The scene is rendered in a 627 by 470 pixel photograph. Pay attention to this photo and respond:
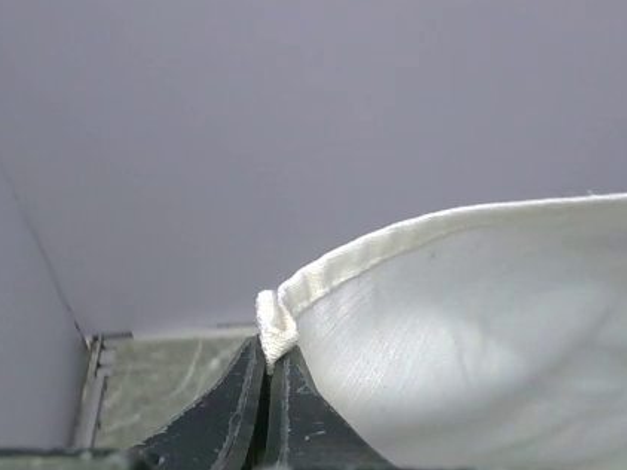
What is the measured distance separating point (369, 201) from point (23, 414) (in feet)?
1.41

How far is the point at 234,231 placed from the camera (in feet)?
2.22

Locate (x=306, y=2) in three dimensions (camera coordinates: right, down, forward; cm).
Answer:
(-0.6, -19.6, 50.9)

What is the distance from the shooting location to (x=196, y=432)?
3.30 inches

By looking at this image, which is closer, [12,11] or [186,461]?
[186,461]

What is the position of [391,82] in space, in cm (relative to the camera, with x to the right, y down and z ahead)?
(7.3, -14.2, 56.4)

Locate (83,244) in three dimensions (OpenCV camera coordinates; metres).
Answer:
(-0.268, 0.012, 0.673)

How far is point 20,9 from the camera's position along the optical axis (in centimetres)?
49.0

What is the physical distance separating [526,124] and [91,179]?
1.485ft

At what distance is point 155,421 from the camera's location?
0.69m

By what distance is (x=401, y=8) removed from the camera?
0.52 metres

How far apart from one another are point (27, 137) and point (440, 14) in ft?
1.33

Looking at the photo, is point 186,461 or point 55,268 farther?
point 55,268

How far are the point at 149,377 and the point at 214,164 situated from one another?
30.5 centimetres

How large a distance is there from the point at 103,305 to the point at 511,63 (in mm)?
557

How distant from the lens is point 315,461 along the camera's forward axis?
0.239 ft

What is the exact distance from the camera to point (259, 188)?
25.11 inches

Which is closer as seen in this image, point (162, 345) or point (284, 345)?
point (284, 345)

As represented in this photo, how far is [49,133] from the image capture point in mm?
570

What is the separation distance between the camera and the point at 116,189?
62.3 cm

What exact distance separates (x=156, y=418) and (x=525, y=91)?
54.9 centimetres

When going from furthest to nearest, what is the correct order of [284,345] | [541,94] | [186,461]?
[541,94] > [284,345] > [186,461]

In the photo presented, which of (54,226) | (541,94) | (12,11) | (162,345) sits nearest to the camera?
(12,11)
